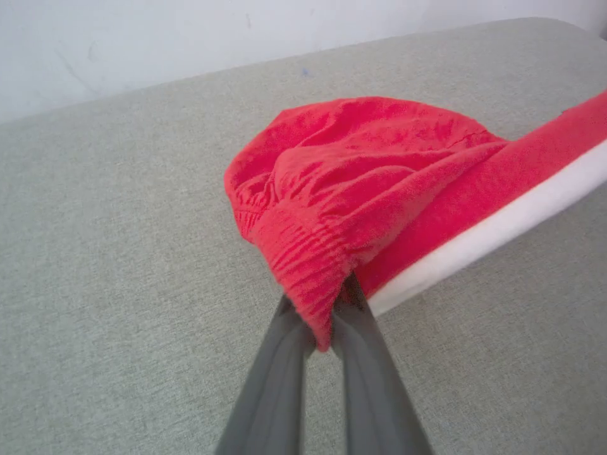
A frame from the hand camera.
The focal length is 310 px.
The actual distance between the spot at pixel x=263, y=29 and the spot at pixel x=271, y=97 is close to 25.2 centimetres.
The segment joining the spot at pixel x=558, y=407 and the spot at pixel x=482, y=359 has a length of 5.4 centimetres.
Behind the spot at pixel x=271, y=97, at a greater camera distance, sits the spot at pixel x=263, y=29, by 17.2 centimetres.
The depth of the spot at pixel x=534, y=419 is 16.4 centimetres.
